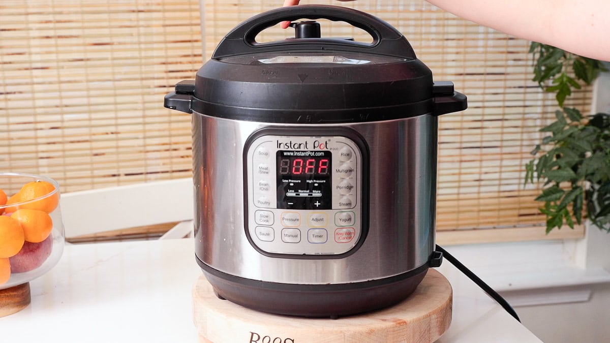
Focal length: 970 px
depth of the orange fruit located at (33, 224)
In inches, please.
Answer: 44.4 in.
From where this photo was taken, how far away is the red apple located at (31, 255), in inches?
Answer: 44.8 in.
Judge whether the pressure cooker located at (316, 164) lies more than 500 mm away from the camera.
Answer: Yes.
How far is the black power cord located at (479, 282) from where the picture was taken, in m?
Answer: 1.150 m.
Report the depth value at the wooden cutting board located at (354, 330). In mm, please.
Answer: 987 mm.
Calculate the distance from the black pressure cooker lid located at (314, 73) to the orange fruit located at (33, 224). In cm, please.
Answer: 39.9 cm.
